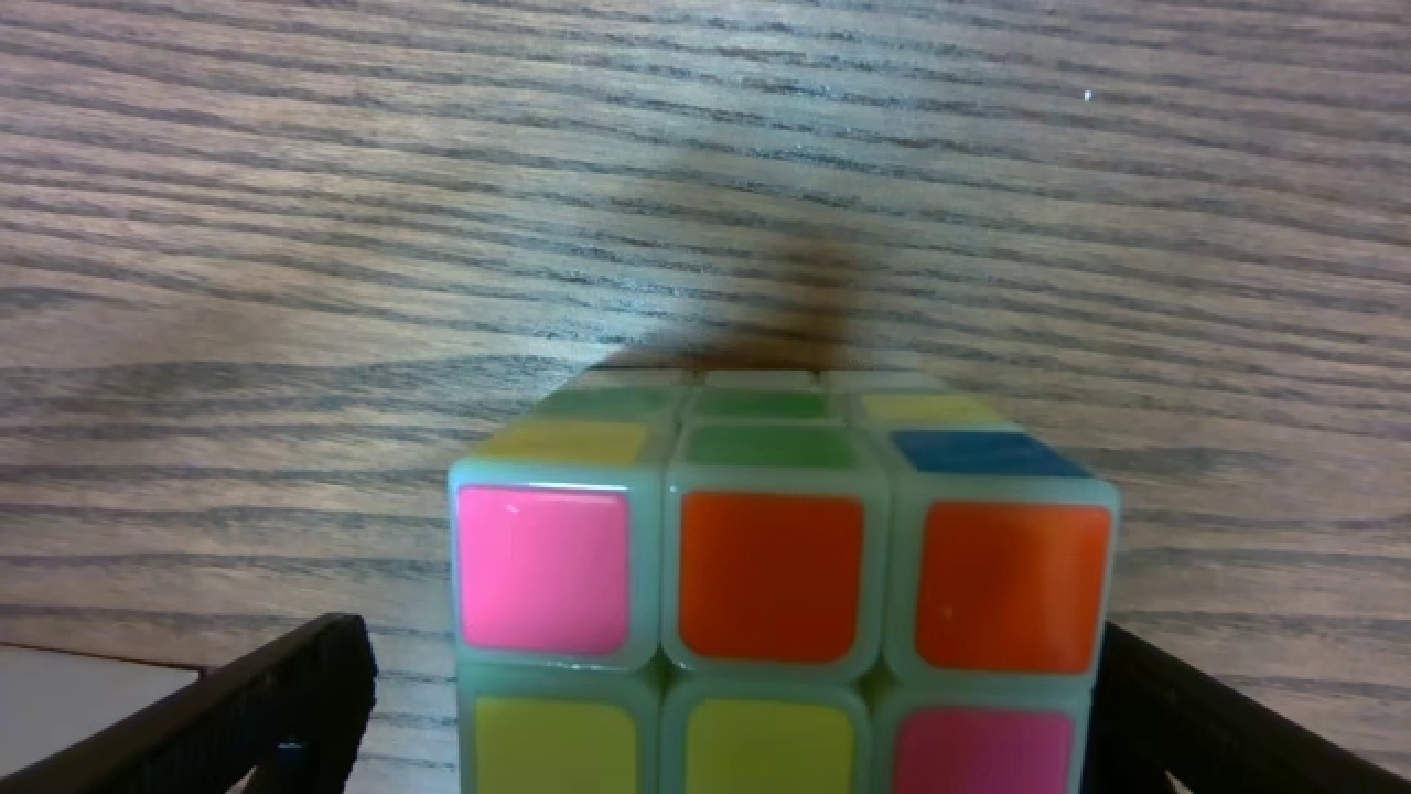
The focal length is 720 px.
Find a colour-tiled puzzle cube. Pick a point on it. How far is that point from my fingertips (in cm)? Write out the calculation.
Where the fingertips would meet: at (697, 656), depth ~ 9.5 cm
Colour-tiled puzzle cube: at (781, 559), depth ~ 5.9 cm
Ahead = object depth - fingertip depth = 5.9 - 9.5 = -3.6 cm
Right of the fingertips ~ 0.7 cm
Down from the fingertips ~ -2.1 cm
Straight-line distance = sqrt(ahead**2 + right**2 + down**2) = sqrt((-3.6)**2 + 0.7**2 + (-2.1)**2) = 4.2 cm
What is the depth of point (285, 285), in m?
0.12
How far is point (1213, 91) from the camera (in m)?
0.10
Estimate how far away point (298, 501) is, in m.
0.12
